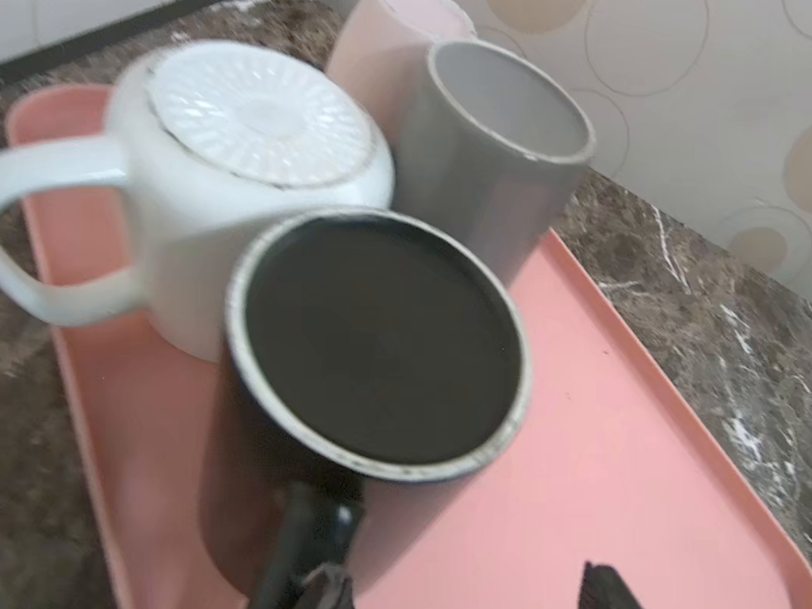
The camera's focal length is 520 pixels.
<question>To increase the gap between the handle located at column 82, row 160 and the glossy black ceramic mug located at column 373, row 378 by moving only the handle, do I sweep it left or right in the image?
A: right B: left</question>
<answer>B</answer>
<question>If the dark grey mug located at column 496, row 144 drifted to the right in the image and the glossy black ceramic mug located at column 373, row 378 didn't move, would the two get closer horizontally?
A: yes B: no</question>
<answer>B</answer>
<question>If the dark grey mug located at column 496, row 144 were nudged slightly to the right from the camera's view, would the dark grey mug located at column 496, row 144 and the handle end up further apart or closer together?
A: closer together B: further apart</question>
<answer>B</answer>
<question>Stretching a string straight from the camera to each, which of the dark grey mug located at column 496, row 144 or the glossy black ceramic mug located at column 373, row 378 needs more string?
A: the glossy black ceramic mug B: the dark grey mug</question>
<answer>B</answer>
